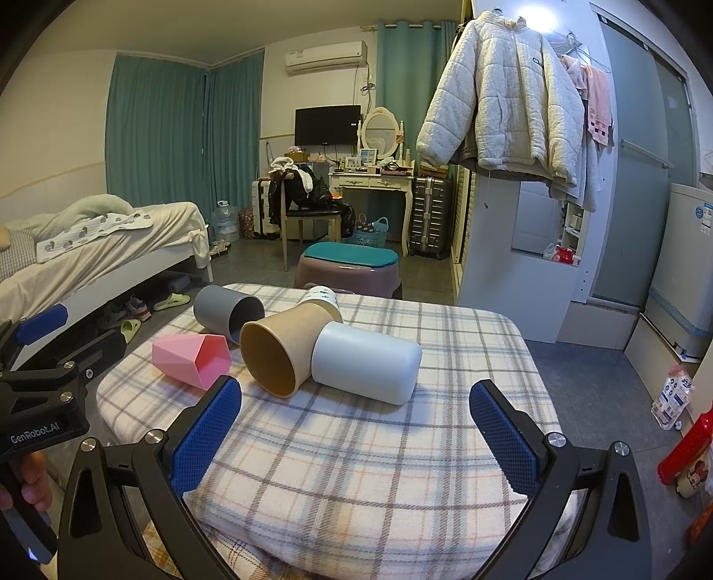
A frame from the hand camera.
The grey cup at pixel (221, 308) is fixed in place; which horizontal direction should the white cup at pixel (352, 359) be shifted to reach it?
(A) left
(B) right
(A)
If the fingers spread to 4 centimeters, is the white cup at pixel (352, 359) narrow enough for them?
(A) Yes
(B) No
(B)
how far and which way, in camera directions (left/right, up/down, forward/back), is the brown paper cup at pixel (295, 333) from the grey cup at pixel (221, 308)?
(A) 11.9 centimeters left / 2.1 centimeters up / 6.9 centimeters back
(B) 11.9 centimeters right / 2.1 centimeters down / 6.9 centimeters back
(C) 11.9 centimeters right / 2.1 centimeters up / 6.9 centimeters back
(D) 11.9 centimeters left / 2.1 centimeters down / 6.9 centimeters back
(B)
